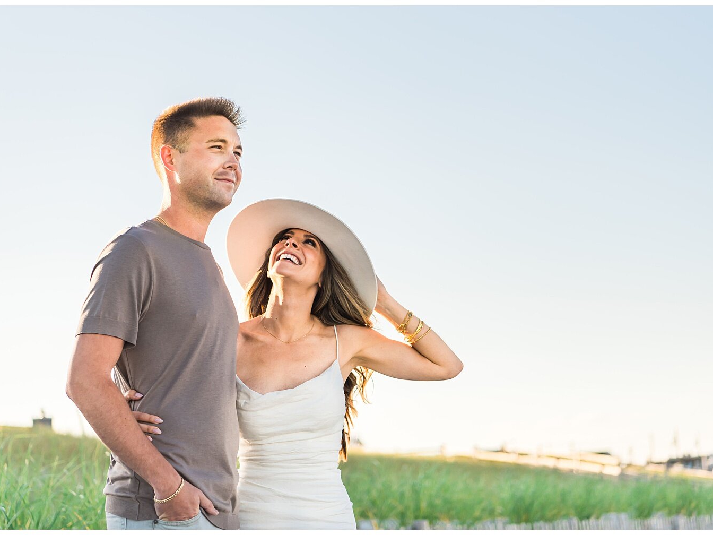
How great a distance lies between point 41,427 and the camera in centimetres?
644

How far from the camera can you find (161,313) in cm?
219

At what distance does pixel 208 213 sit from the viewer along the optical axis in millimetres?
2463

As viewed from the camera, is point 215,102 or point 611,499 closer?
point 215,102

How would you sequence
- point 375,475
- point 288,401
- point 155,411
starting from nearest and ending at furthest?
point 155,411 → point 288,401 → point 375,475

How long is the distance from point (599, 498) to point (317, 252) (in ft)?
20.0

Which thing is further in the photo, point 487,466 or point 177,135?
point 487,466

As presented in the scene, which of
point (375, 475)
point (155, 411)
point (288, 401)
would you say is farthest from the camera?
point (375, 475)

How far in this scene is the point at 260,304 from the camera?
350 centimetres

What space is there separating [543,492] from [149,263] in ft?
21.4

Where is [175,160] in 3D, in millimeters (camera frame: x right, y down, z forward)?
(-580, -345, 2455)

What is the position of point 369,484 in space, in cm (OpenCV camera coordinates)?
(12, 206, 721)

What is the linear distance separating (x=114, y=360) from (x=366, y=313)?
1.48m

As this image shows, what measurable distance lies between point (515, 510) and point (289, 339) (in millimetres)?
5133

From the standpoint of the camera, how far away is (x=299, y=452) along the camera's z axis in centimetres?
297

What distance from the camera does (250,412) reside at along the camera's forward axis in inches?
114

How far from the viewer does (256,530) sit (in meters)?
2.83

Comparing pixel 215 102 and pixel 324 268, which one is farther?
pixel 324 268

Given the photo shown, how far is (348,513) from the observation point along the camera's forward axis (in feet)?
10.0

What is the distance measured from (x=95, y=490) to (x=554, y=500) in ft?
15.4

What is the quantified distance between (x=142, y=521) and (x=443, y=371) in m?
1.53

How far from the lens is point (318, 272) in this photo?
11.0 ft

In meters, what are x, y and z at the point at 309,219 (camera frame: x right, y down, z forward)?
(-0.20, -0.20, 3.29)
